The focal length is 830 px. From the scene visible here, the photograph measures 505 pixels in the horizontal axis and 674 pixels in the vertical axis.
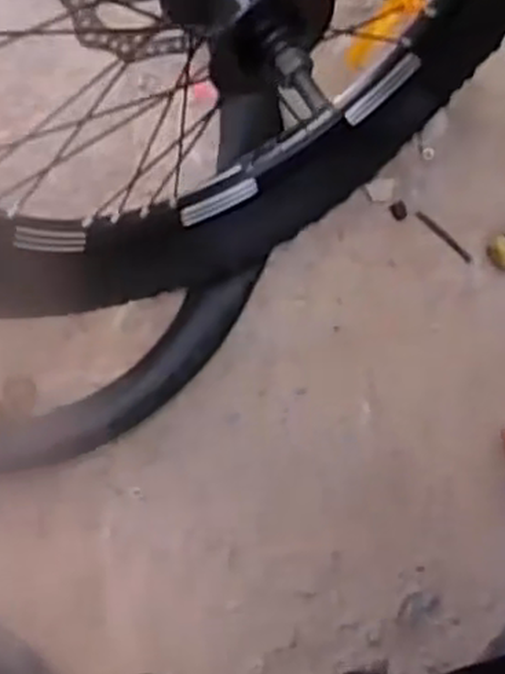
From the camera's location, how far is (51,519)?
0.606 metres

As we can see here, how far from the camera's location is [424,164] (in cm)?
61.4

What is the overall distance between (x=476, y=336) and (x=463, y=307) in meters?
0.023

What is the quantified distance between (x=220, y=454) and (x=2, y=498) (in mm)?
165

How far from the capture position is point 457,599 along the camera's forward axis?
0.628 m

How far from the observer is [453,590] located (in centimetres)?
62.7

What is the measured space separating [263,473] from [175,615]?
4.92 inches

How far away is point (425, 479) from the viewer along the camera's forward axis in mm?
619

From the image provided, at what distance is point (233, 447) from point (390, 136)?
9.75 inches

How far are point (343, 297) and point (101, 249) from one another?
194 mm

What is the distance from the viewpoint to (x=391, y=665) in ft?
2.060

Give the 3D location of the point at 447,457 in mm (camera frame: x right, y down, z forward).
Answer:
(146, 91, 617)

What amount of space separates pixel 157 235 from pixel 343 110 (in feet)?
0.493

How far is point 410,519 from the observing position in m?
0.620

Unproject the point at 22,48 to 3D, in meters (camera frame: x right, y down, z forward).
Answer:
(-0.161, -0.201, 0.590)

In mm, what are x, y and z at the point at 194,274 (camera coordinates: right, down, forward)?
(-39, -42, 567)

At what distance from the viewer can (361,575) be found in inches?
24.55

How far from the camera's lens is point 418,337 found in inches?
24.15
